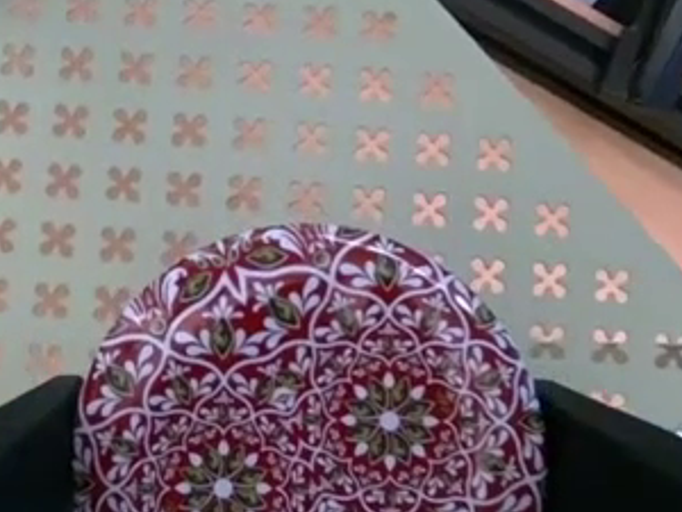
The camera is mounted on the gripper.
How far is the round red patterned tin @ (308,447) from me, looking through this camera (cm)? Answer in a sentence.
It's roughly 9.0 cm from the lens.
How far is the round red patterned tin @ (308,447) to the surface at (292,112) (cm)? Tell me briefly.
About 6.9 cm apart.
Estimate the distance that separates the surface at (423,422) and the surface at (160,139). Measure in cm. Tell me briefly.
Just about 7.3 cm.
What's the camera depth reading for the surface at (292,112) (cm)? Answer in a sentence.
That's 13.7 cm.
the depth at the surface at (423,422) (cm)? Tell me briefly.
Depth: 9.1 cm.
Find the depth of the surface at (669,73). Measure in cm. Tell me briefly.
26.8 cm.
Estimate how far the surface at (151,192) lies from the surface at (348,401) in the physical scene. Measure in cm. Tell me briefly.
About 6.2 cm, straight-line.
